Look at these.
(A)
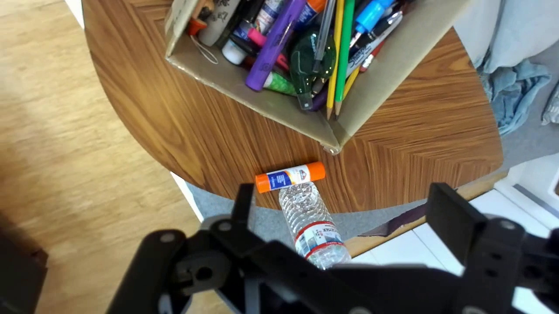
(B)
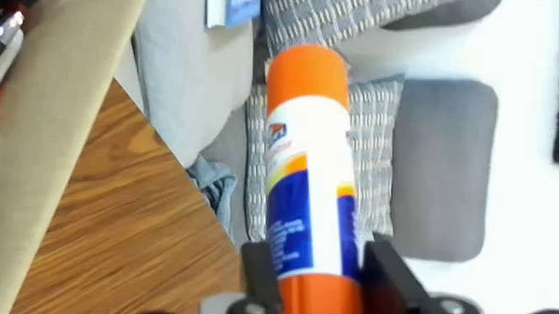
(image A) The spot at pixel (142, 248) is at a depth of ten centimetres.
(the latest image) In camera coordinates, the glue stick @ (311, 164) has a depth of eighteen centimetres.
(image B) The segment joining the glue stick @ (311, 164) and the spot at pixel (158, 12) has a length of seventy-nine centimetres.
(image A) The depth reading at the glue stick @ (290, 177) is forty-six centimetres.
